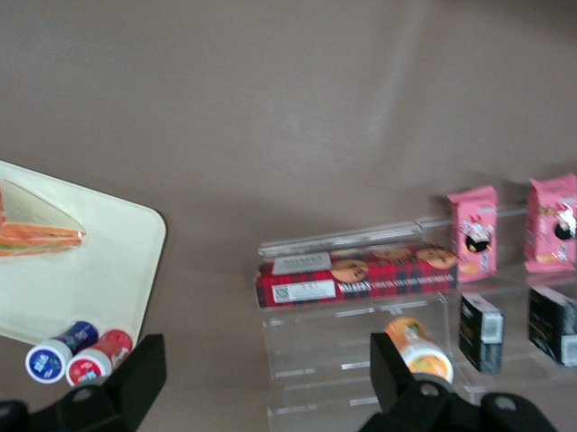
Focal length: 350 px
Distance from camera: which is greater, the spot at (332, 267) or the spot at (292, 120)?
Answer:
The spot at (292, 120)
How far away does the spot at (128, 290) sit from the point where this was shot (cm)?
Answer:
54.2 cm
How far away does the spot at (467, 60) sit from the point where this was shot (cm)?
Answer:
47.9 cm
How far apart, point to point, are the spot at (128, 290) and the tray at pixel (107, 270) (cm)?
Answer:
4.4 cm
Checking: how far is the tray at pixel (107, 270) from my camera right now (cm)?
Answer:
53.9 cm
